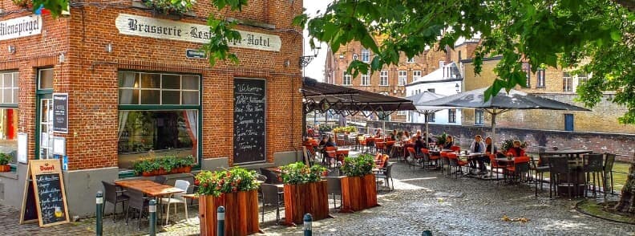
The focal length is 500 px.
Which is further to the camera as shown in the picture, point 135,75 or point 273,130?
point 273,130

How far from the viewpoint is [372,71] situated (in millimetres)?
5148

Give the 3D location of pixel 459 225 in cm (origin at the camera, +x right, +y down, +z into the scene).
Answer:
(265, 199, 924)

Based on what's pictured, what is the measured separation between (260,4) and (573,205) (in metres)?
8.87

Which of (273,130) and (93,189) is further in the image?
(273,130)

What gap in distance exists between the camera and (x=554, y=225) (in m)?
9.22

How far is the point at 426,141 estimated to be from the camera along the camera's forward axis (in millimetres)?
20469

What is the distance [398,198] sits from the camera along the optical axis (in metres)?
12.1

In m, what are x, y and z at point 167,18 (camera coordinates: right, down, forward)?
(-3.25, -2.15, 10.81)

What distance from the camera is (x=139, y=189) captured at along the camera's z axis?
9.02 meters

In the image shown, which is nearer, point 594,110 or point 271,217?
point 271,217

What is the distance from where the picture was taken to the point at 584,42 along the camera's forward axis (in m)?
4.50

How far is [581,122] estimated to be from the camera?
3691cm

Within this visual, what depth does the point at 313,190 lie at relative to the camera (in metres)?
9.49

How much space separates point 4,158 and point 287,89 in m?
6.81

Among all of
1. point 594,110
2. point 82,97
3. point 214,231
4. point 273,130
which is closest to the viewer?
point 214,231

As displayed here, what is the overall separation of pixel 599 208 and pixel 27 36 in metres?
12.9

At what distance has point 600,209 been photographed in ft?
35.4

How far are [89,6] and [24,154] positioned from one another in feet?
11.7

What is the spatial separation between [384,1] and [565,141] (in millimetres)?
28070

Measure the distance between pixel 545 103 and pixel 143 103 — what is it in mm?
11349

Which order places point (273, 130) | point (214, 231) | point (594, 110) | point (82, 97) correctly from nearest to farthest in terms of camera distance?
point (214, 231)
point (82, 97)
point (273, 130)
point (594, 110)

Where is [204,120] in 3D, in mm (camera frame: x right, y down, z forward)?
(-2627, 65, 11594)
